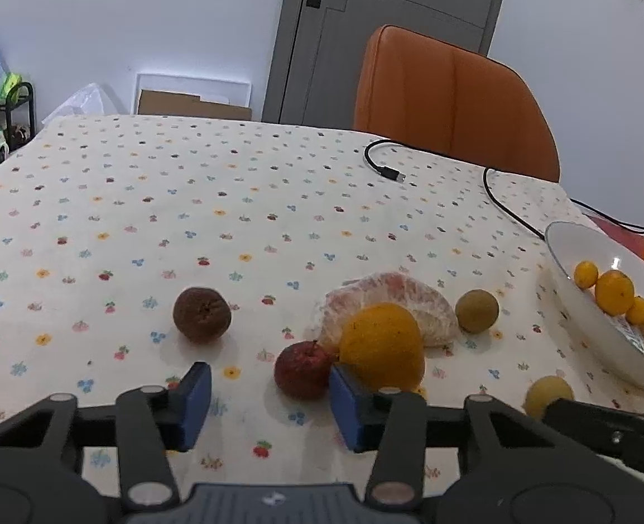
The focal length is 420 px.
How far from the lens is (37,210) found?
0.226 m

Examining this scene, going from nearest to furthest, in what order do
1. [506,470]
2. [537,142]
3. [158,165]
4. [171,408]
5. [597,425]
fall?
[506,470], [171,408], [597,425], [158,165], [537,142]

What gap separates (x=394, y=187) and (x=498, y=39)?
152.6 centimetres

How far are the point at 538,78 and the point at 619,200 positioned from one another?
1.890ft

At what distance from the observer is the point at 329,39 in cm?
143.4

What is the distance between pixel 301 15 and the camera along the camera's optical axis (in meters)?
1.360

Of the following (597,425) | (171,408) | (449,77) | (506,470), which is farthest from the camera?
(449,77)

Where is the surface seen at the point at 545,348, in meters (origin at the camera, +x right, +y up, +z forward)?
(0.143, -0.053, 0.232)

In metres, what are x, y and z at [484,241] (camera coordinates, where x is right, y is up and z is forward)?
(0.140, 0.018, 0.339)

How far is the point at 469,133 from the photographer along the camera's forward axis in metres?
0.672

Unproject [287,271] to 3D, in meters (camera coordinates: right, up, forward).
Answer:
(-0.020, -0.005, 0.239)

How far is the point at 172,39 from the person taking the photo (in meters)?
1.333

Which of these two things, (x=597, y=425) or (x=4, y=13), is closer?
(x=597, y=425)

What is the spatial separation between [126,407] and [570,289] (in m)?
0.264

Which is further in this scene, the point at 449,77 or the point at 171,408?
the point at 449,77

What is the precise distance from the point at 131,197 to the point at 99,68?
146.9cm

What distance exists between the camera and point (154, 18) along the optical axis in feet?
4.156

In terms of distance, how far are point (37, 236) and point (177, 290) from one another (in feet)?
0.332

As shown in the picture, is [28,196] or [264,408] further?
[28,196]

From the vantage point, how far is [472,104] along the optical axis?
655mm

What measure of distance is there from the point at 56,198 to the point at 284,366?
205mm

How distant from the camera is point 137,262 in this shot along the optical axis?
212 mm

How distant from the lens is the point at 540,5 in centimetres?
116.2
